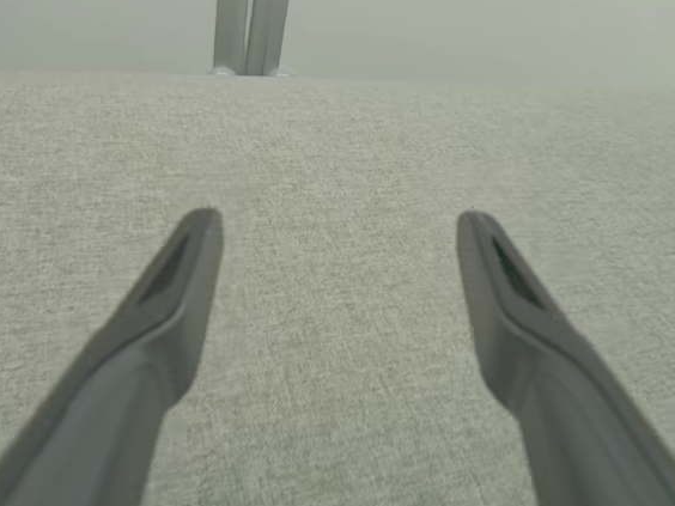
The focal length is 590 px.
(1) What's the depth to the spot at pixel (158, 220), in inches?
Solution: Looks like 8.1 inches.
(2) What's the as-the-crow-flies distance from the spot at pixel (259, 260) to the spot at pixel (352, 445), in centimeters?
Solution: Somewhere around 7.2 centimeters.
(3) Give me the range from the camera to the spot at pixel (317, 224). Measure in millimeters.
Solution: Depth: 222 millimeters.
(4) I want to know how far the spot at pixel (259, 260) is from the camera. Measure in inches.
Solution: Approximately 7.9 inches.
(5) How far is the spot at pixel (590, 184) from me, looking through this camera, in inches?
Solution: That's 11.4 inches.
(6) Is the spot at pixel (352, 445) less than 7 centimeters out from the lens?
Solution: no
